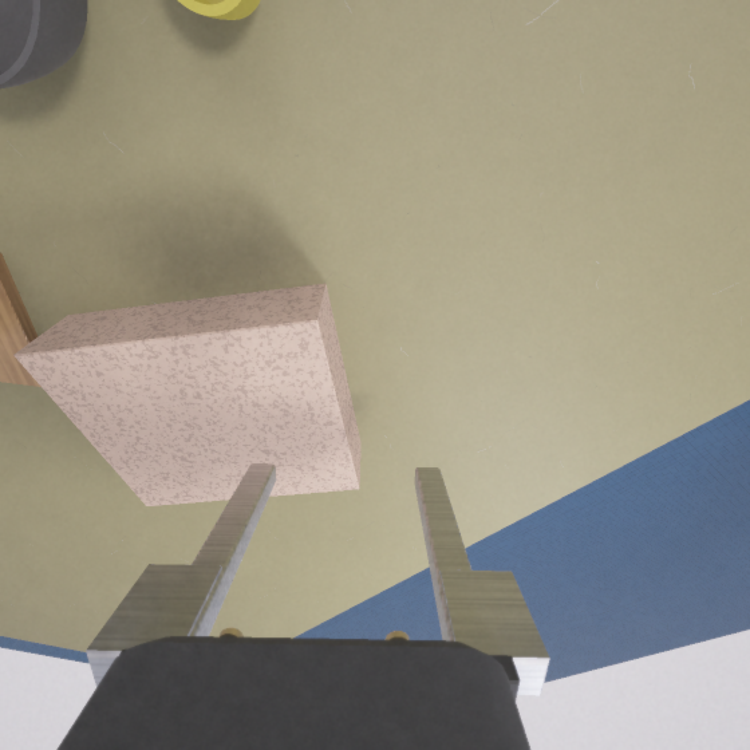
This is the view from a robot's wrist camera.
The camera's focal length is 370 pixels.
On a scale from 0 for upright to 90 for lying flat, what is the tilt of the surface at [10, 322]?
89 degrees
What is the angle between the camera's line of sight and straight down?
38 degrees
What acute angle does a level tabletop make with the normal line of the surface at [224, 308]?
0 degrees
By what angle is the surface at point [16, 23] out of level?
0 degrees
